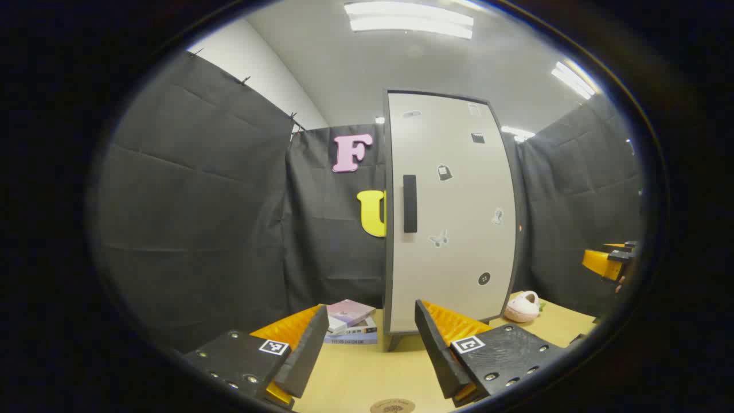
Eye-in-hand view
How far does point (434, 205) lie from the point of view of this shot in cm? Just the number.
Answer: 45.6
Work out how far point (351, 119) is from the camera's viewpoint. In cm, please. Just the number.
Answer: 326.8
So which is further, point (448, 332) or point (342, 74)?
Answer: point (342, 74)
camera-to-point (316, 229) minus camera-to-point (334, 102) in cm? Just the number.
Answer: -163.7
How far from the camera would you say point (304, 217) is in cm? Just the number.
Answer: 112.8
